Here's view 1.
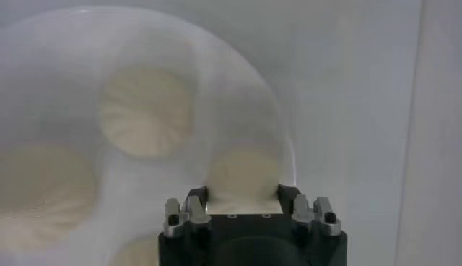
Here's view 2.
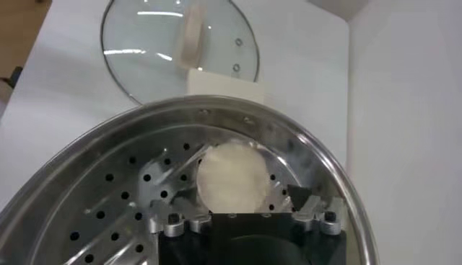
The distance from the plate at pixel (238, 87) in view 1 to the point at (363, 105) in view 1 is 17.9 centimetres.
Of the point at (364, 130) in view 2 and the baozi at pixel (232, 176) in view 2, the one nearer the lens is the baozi at pixel (232, 176) in view 2.
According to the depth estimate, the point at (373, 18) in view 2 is 54.5 centimetres from the camera.
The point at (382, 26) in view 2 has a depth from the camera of 51.4 centimetres.
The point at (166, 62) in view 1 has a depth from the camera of 22.0 centimetres.
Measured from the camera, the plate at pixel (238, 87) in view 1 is 24.1 centimetres away.
